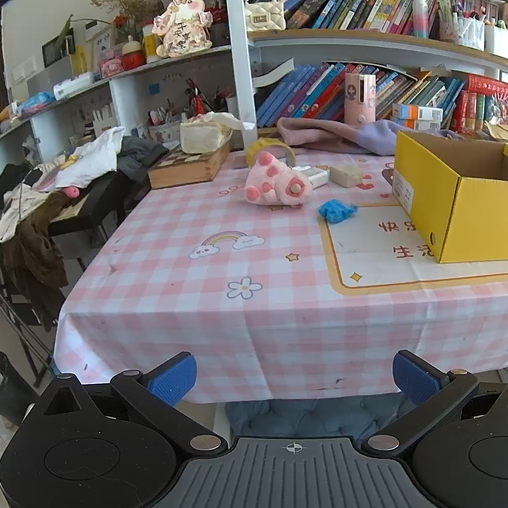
to get centred horizontally in the frame, the small beige block at (343,175) needs to go left.
For the pink plush toy at (270,184) to end up where the small beige block at (343,175) is, the camera-frame move is 12 cm to the right, 4 cm up and 8 cm forward.
